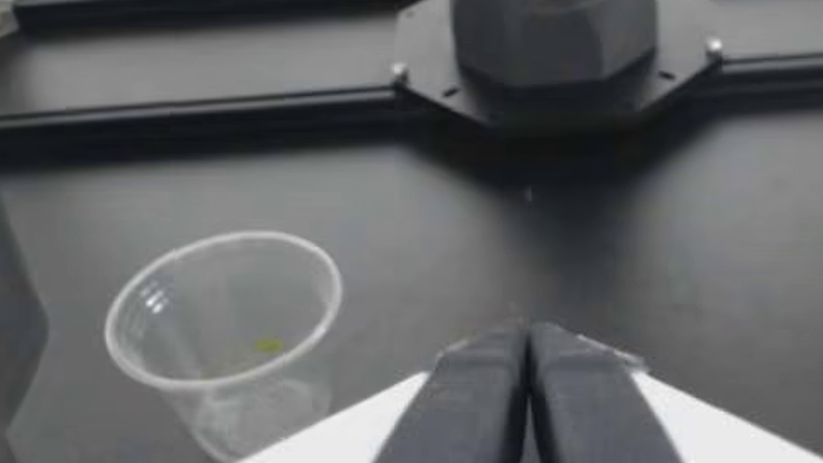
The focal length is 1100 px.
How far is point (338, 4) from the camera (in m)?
0.767
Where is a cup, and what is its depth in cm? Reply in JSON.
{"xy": [223, 340], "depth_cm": 49.2}
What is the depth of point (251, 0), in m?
0.769
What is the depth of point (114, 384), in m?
0.508
